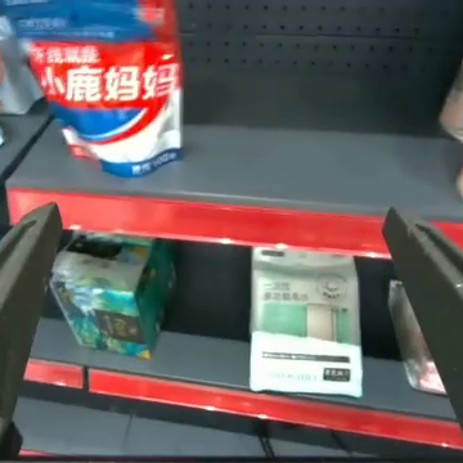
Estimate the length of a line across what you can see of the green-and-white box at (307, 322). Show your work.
Real span ~ 16.2 cm
Endpoints: (252, 321), (358, 323)
Span in pixels = sqrt((358 - 252)**2 + (323 - 321)**2) = 106 px
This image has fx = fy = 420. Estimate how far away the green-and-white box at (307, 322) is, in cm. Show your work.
Distance from the camera = focal length * real span / span in pixels = 420 * 16.2 / 106 = 64.2 cm
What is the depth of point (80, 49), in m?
0.368
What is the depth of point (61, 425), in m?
0.968
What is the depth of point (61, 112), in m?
0.415
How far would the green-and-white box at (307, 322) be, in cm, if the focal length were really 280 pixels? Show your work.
Distance from the camera = focal length * real span / span in pixels = 280 * 16.2 / 106 = 42.8 cm
